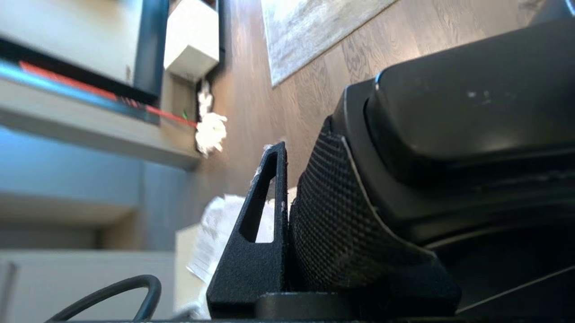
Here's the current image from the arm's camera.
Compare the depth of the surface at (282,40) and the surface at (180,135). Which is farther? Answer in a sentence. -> Of the surface at (282,40) and the surface at (180,135), the one with the larger depth is the surface at (180,135).
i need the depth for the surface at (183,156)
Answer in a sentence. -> The distance from the camera to the surface at (183,156) is 261 centimeters.
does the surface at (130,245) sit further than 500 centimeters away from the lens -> No.
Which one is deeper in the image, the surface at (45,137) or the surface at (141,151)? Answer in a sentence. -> Of the surface at (141,151) and the surface at (45,137), the camera is farther from the surface at (141,151).
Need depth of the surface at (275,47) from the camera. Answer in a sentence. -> In this image, the depth of the surface at (275,47) is roughly 228 centimeters.
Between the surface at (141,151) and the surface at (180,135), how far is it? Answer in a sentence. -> Measured point to point, the surface at (180,135) and the surface at (141,151) are 38 centimeters apart.
